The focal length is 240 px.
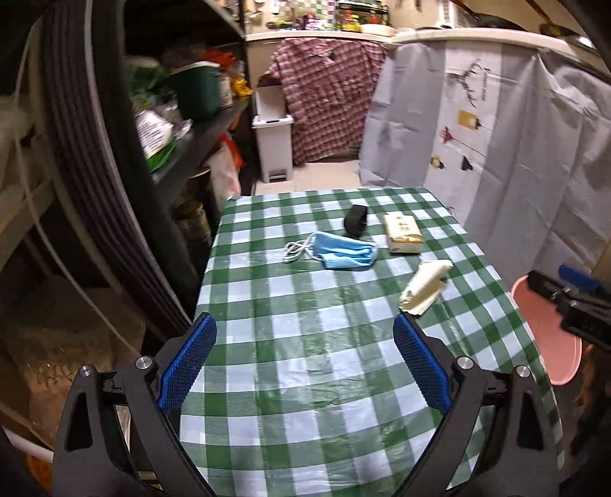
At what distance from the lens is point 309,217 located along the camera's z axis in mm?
422

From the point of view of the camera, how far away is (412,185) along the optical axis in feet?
3.259

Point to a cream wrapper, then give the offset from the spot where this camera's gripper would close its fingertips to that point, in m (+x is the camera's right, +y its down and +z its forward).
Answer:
[424, 287], offset (0.145, 0.012, 0.129)

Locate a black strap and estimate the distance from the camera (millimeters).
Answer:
(356, 221), 352 millimeters

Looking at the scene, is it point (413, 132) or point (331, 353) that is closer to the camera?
point (331, 353)

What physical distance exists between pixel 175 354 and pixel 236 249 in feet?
0.985

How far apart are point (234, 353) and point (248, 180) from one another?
92.1 centimetres

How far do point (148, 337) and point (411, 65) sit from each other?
4.286ft

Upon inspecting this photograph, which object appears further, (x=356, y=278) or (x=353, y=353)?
(x=356, y=278)

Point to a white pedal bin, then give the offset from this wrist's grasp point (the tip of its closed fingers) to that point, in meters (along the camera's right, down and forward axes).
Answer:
(273,147), offset (-0.159, -0.534, 0.946)

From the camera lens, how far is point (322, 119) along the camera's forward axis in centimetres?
117.2

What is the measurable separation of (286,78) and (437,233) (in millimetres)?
1029

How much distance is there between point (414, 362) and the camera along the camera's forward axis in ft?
0.270

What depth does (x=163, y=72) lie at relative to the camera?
0.920 ft

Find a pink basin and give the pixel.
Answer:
(546, 337)

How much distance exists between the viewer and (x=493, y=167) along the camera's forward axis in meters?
0.528

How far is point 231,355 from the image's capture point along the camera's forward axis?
235 mm

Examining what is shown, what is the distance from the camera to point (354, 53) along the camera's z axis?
0.922 metres

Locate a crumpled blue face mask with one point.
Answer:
(344, 254)

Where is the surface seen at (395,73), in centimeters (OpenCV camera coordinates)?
(45.2, -88.8, 88.5)

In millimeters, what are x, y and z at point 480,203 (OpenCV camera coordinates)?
(591, -152, 626)

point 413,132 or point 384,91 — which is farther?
point 384,91

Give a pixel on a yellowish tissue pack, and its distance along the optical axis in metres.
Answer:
(404, 233), 0.338 metres
